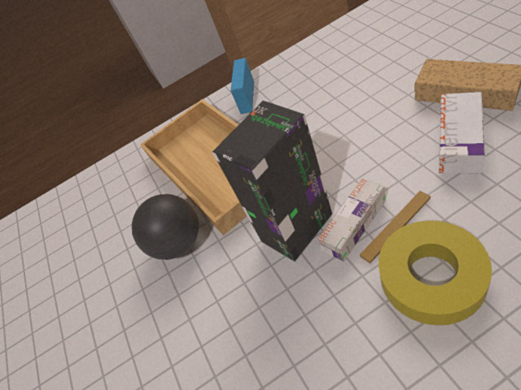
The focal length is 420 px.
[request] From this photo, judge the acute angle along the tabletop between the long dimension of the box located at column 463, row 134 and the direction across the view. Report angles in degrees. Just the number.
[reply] 75
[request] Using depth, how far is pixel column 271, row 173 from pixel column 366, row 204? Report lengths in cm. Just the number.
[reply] 9.8
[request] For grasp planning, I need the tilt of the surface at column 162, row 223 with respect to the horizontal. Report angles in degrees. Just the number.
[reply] 38
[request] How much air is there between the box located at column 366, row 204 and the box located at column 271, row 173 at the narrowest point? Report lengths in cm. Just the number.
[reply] 1.2
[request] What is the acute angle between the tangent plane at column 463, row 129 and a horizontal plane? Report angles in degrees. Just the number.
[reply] 0
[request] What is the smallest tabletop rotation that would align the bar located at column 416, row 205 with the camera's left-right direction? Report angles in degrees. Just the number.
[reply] 42
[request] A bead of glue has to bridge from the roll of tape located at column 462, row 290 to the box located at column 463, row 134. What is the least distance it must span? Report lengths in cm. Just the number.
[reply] 6.0
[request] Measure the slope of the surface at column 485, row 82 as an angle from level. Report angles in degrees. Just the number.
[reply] 0
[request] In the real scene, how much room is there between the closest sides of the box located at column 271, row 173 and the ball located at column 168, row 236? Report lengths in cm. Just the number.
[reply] 5.1
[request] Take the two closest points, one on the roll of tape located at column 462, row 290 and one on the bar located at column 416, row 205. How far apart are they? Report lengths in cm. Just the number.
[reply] 0.4
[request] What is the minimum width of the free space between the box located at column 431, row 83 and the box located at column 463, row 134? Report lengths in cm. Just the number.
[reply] 0.4
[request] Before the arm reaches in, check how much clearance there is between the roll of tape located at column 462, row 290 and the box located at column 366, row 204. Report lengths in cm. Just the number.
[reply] 2.5
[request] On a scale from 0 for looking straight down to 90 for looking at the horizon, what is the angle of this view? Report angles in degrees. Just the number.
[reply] 42
